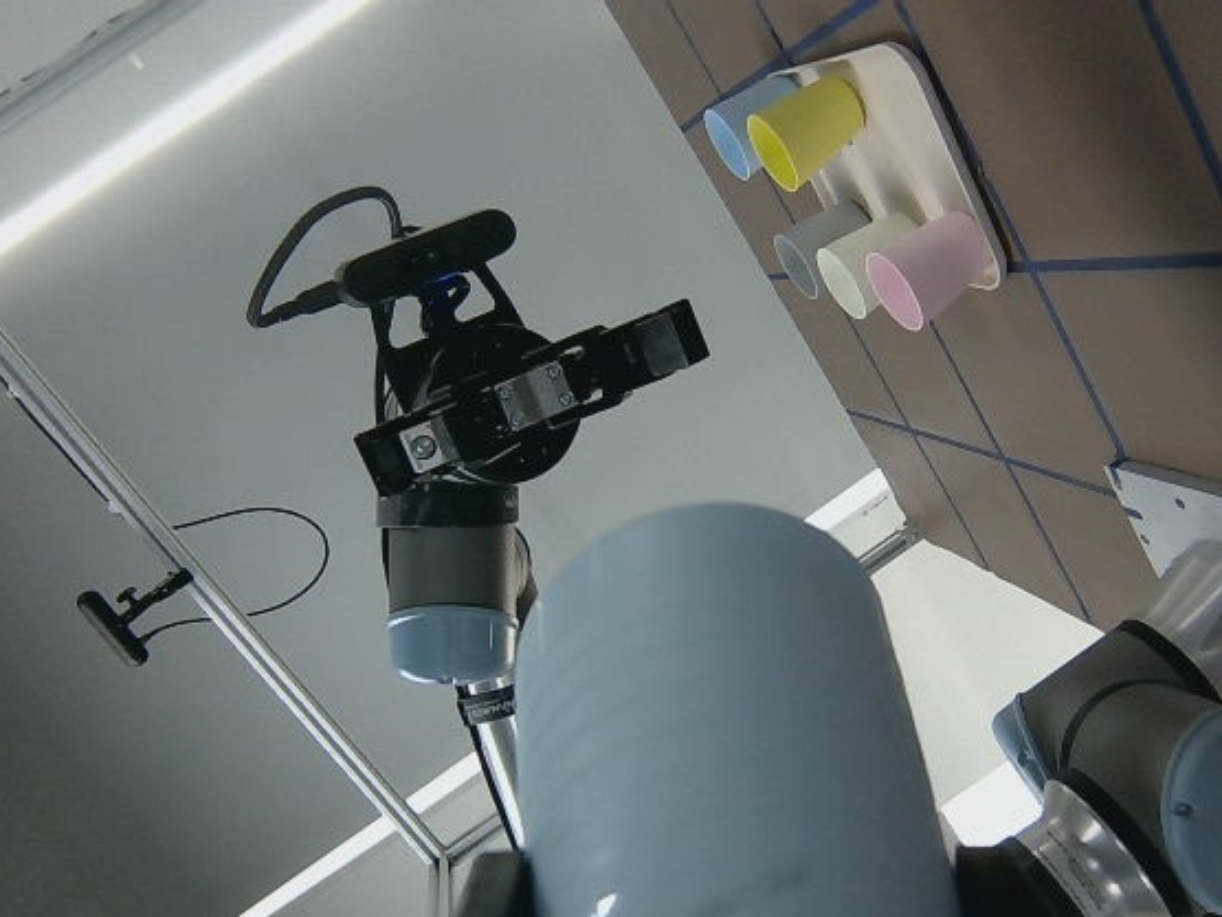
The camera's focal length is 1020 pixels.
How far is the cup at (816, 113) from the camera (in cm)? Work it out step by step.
Real size ≈ 10.1 cm
Edge pixels: (762, 162), (849, 85)
Size in pixels = √((849 − 762)² + (162 − 85)²) = 116 px
Depth = focal length × real size ÷ size in pixels = 1020 × 10.1 ÷ 116 = 88.8 cm
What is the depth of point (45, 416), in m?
1.428
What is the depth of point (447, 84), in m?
1.956
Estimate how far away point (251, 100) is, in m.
1.911
